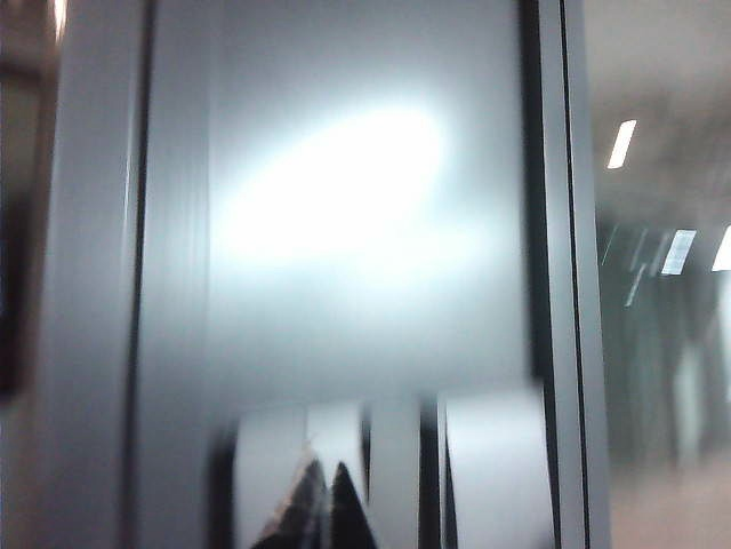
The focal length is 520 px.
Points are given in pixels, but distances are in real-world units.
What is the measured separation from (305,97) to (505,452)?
21.2cm

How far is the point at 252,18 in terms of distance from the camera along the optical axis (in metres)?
0.221

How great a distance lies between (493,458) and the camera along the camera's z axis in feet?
0.920

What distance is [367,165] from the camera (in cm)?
25.5

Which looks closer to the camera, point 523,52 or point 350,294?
point 350,294

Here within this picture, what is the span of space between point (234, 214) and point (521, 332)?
18.7 cm

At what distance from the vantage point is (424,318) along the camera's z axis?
10.61 inches

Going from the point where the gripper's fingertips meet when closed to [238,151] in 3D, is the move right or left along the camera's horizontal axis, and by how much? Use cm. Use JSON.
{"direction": "left", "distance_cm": 4.7}

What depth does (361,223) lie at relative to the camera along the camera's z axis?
25.0cm

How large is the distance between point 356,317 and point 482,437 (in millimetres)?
100

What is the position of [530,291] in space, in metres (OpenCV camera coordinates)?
(0.096, 0.009, 0.320)

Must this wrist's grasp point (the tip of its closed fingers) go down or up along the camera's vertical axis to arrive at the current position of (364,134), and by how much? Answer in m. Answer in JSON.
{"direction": "up", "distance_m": 0.108}

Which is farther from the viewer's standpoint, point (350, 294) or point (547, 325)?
point (547, 325)

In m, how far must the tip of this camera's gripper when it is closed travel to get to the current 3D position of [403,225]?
0.185

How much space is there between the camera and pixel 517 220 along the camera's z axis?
0.319m

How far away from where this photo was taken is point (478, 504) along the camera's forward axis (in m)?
0.270

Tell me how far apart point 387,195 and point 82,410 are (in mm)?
162

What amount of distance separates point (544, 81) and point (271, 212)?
21.8 cm

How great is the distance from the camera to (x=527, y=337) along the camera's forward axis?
31.5 cm

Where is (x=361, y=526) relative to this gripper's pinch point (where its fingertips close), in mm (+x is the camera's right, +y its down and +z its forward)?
(7, 0, -15)

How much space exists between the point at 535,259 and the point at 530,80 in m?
0.116

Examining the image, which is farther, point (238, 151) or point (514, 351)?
point (514, 351)

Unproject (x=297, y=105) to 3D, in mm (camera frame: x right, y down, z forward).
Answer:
(-35, -76, 232)

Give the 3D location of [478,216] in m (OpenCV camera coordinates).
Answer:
(0.060, -0.034, 0.301)

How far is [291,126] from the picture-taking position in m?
0.230
